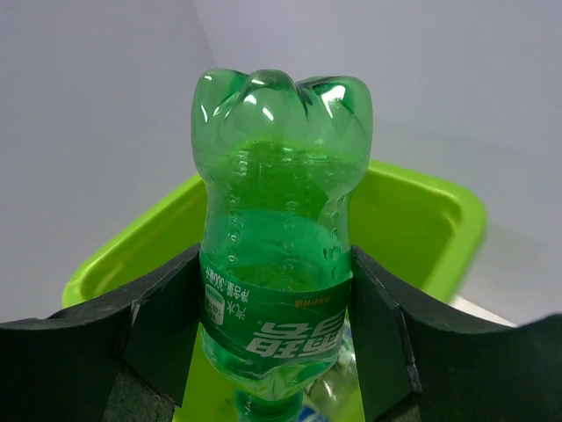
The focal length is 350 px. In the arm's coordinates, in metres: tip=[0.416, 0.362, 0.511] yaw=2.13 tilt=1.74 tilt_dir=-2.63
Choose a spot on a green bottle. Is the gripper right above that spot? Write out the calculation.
Green bottle: pixel (282, 145)
Spot straight below the gripper: (275, 252)
Gap right in the picture ≈ 0.018 m
Gap up in the picture ≈ -0.011 m (as if seen from straight overhead; perspective puts the point's pixel above the landing spot)
Picture right, in the arm's axes = (cos(yaw), sin(yaw)) = (cos(2.13), sin(2.13)) = (-0.531, 0.848)
Picture up, in the arm's axes = (-sin(yaw), cos(yaw)) = (-0.848, -0.531)
Move = gap right · picture right + gap up · picture up = 0.018 · (-0.531, 0.848) + (-0.011) · (-0.848, -0.531) = (0.000, 0.021) m
Target = tip + move = (0.416, 0.362) + (0.000, 0.021) = (0.416, 0.383) m
Distance to move = √(0.000² + 0.021²) = 0.021 m
Lined up (within 0.02 m)? 0.021 ≥ 0.02, so no
